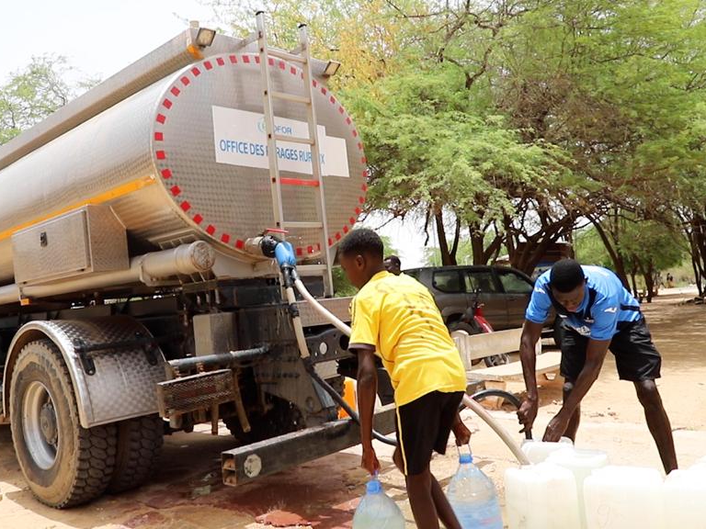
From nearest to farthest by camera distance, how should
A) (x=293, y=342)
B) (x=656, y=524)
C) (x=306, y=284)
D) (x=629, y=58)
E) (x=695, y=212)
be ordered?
(x=656, y=524)
(x=293, y=342)
(x=306, y=284)
(x=629, y=58)
(x=695, y=212)

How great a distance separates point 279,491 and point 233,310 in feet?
4.20

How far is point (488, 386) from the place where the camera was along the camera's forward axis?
7.59 m

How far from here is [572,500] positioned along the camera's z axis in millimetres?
2882

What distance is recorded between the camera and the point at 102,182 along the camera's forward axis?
14.5 feet

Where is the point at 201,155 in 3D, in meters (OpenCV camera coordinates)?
(-0.93, -0.67, 4.23)

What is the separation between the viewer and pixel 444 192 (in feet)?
35.2

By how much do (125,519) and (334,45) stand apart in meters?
9.63

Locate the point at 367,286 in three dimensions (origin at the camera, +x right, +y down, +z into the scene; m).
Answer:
(0.06, 0.09, 3.04)

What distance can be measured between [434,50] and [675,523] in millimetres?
11432

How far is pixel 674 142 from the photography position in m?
11.6

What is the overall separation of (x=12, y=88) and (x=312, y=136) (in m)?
19.5

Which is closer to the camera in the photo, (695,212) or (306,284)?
(306,284)

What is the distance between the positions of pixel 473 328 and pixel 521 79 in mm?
4332

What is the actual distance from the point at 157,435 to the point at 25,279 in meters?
1.68

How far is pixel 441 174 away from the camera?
10535 mm

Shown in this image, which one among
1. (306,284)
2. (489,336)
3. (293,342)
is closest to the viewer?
(293,342)

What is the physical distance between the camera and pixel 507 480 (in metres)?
3.02

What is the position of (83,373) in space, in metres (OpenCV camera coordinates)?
(-1.66, 0.67, 4.19)

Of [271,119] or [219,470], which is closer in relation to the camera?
[271,119]

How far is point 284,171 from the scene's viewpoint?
183 inches

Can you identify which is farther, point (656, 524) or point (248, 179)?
point (248, 179)

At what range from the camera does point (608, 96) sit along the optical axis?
38.3ft
